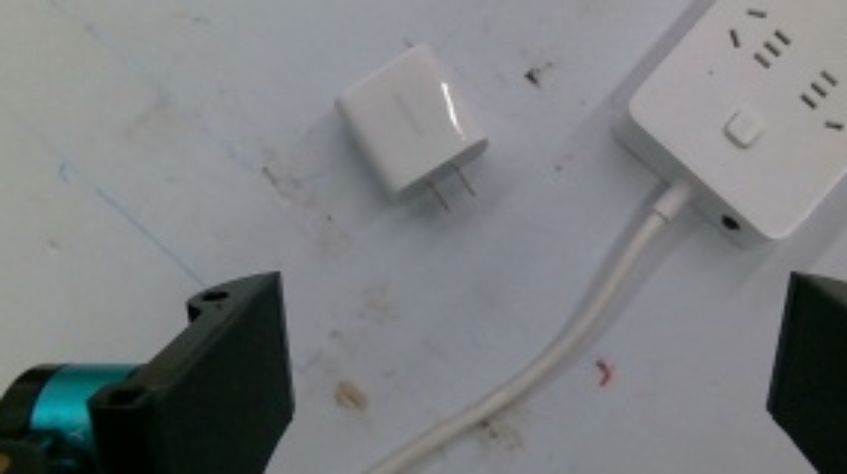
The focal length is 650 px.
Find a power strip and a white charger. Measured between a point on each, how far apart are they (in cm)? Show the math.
Power strip: pixel (836, 25), depth ≈ 26.1 cm
White charger: pixel (419, 135), depth ≈ 26.4 cm
Offset in the image plane ≈ 17.5 cm
Depth offset = 26.4 − 26.1 = 0.3 cm
Straight-line distance = √(offset in the image plane² + depth offset²) = √(17.5² + 0.3²) = 17.5 cm
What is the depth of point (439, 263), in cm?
28.8
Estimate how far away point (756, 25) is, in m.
0.261
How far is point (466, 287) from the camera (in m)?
0.288
